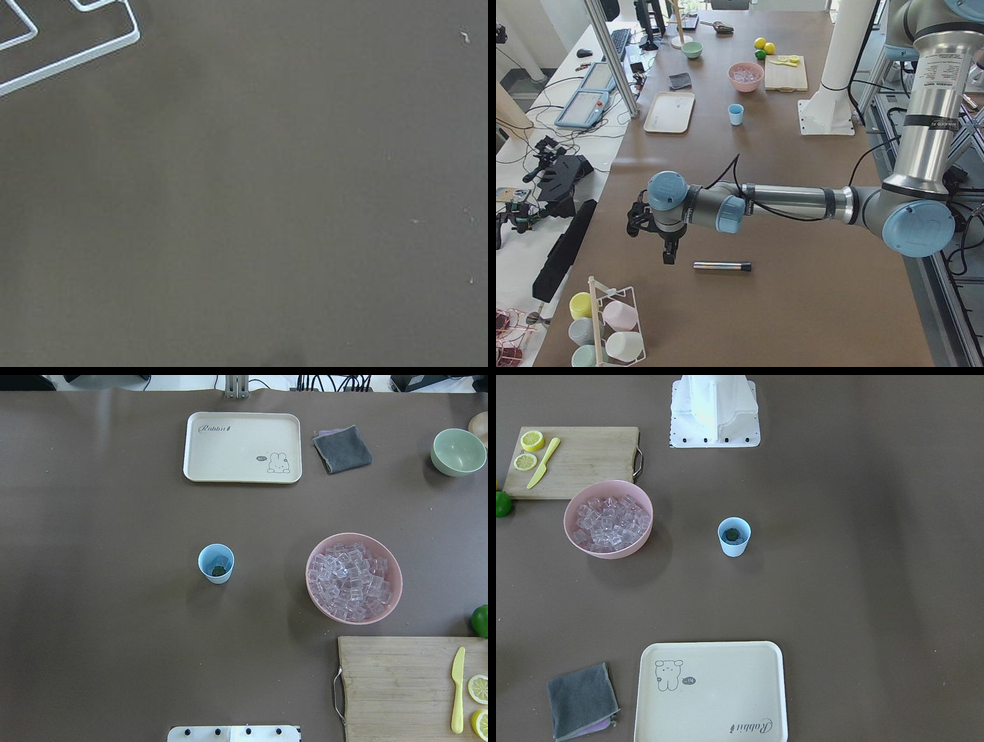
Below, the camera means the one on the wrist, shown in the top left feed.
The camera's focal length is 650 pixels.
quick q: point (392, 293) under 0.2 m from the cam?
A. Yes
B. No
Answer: B
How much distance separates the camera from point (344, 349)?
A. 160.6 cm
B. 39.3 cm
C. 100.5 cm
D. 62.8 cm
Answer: B
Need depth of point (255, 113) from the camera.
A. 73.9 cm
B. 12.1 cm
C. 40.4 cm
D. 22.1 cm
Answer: C
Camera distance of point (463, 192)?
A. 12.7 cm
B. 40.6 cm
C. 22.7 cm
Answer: B
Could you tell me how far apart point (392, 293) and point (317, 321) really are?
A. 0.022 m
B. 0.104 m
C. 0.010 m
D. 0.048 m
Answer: D
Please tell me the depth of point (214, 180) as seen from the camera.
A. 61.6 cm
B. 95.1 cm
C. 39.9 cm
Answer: C
